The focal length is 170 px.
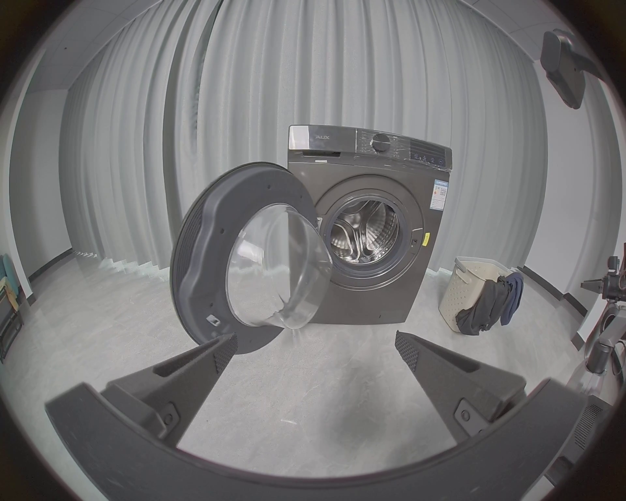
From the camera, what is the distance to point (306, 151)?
493mm

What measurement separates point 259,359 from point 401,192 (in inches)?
33.12

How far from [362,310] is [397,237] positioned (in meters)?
0.362

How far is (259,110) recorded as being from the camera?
834 mm

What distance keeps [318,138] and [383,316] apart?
800 millimetres

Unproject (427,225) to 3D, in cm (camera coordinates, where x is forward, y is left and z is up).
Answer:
(57.2, -43.9, 9.4)

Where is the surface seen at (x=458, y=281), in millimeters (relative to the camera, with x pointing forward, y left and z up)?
(708, -760, -165)

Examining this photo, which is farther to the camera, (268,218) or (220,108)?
(220,108)

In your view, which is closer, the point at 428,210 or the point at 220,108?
the point at 428,210

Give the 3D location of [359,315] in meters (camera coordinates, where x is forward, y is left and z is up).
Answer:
(0.757, -0.223, -0.311)

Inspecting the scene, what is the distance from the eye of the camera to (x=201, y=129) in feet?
2.774

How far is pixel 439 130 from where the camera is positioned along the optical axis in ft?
2.813

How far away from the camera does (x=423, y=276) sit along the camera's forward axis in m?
0.665

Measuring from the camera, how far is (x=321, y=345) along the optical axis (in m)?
0.693

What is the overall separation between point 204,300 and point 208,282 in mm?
31

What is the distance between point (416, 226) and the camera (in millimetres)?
583

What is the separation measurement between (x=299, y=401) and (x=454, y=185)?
1.602 m

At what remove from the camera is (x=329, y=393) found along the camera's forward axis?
49.3cm

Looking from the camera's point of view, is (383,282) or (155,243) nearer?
(383,282)

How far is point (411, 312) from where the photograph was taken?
0.877 meters

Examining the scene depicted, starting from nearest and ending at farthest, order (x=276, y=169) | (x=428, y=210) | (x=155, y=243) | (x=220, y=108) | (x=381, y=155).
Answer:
(x=276, y=169) < (x=381, y=155) < (x=428, y=210) < (x=220, y=108) < (x=155, y=243)

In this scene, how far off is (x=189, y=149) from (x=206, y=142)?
0.428 feet

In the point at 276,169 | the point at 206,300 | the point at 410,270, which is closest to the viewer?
the point at 206,300
